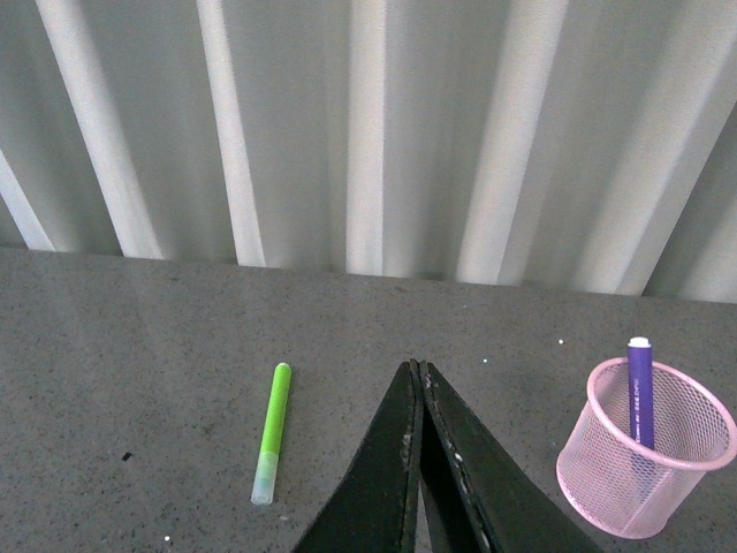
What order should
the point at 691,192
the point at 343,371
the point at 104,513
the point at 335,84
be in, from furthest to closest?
1. the point at 691,192
2. the point at 335,84
3. the point at 343,371
4. the point at 104,513

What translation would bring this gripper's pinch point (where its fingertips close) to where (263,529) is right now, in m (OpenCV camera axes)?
(-0.083, 0.152, 0.219)

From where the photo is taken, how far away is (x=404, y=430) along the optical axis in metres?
0.075

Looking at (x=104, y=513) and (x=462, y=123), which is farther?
(x=462, y=123)

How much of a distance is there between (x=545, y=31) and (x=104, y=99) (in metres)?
0.445

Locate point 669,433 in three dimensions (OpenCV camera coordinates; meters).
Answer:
(0.221, 0.111, 0.334)

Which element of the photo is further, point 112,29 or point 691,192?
point 691,192

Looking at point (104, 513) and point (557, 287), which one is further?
point (557, 287)

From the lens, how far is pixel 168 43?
48.1cm

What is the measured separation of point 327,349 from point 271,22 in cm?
32.8

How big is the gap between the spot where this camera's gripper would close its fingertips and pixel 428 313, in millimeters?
437

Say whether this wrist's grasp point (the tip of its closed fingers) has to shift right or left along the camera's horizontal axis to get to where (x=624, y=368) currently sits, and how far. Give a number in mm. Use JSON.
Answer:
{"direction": "right", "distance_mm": 180}

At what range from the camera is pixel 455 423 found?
0.077 metres

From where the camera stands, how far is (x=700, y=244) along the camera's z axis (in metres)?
0.570

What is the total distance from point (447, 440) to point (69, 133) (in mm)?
644

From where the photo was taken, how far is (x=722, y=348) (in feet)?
1.660

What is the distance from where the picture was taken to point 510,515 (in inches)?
2.33

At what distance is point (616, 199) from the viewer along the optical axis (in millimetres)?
531

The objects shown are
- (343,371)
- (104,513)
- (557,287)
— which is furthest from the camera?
(557,287)

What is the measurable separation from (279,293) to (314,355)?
11.9 cm

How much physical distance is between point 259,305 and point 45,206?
1.032 feet

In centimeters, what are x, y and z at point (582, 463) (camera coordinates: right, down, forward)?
(15.3, 13.0, 32.7)

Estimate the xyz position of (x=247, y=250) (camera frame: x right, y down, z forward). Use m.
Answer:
(-0.156, -0.042, 0.591)

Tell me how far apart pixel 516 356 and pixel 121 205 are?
49.6 centimetres

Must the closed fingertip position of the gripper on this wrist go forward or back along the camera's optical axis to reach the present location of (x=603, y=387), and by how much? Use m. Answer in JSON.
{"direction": "forward", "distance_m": 0.233}

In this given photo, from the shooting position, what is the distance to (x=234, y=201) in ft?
1.806

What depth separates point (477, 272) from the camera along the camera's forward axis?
0.589 metres
